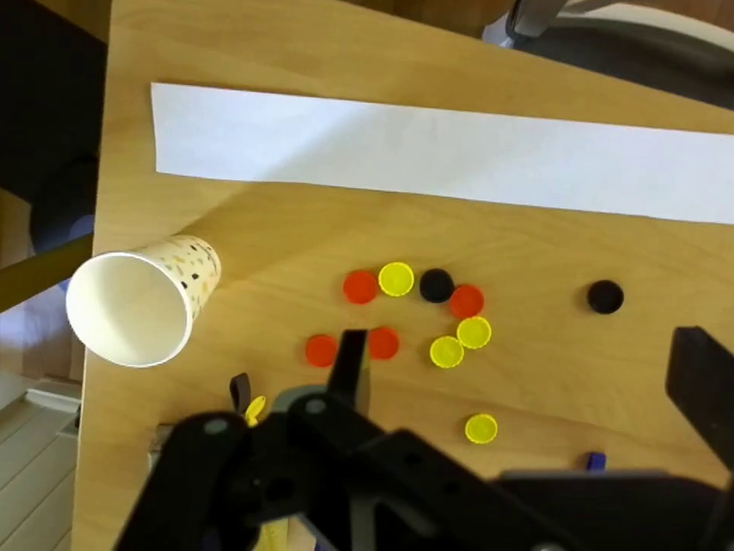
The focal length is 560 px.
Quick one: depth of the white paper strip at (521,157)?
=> About 18 in.
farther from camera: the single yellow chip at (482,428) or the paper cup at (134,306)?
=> The single yellow chip.
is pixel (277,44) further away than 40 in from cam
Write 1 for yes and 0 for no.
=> 0
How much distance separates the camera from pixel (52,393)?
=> About 56 in.
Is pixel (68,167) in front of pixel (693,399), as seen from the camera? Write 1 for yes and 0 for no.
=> 0
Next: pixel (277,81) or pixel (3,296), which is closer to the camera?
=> Pixel (277,81).
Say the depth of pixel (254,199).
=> About 20 in.
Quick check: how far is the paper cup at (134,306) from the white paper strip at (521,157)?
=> About 13 in.
